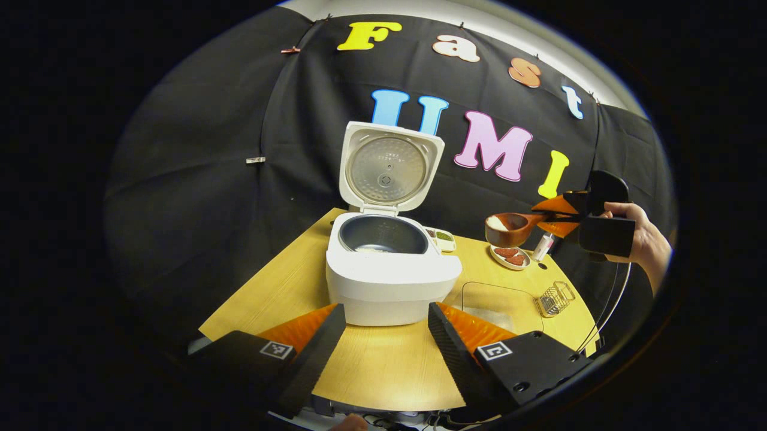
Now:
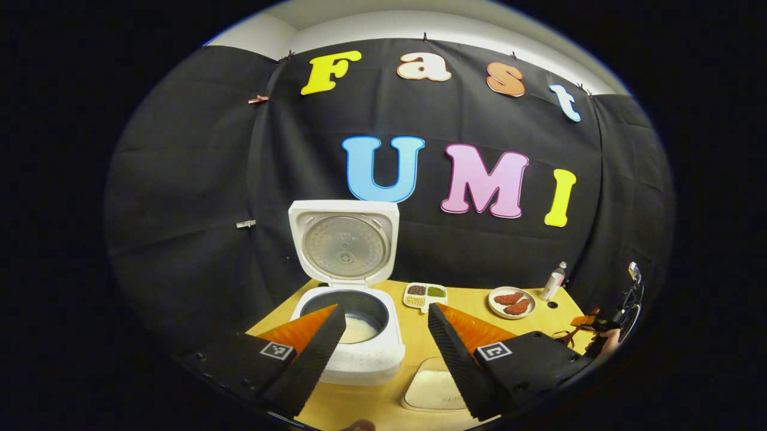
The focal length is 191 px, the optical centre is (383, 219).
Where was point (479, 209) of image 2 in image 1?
[486, 168]
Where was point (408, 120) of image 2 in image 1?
[436, 85]
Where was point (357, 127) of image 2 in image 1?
[389, 82]
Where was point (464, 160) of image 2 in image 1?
[479, 125]
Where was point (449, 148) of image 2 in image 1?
[468, 113]
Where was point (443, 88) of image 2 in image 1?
[471, 67]
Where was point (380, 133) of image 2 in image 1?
[410, 90]
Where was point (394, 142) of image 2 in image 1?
[421, 100]
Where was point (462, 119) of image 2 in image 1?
[483, 93]
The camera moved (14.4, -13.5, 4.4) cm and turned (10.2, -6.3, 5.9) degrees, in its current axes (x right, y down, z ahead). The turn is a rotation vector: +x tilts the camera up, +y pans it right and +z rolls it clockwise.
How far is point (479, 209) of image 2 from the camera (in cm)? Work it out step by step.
Same point in image 1: (486, 168)
Lens distortion: too large to triangulate
Depth ~ 69.1 cm
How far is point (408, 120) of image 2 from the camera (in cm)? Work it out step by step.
Same point in image 1: (436, 85)
Lens distortion: too large to triangulate
Depth ~ 66.1 cm
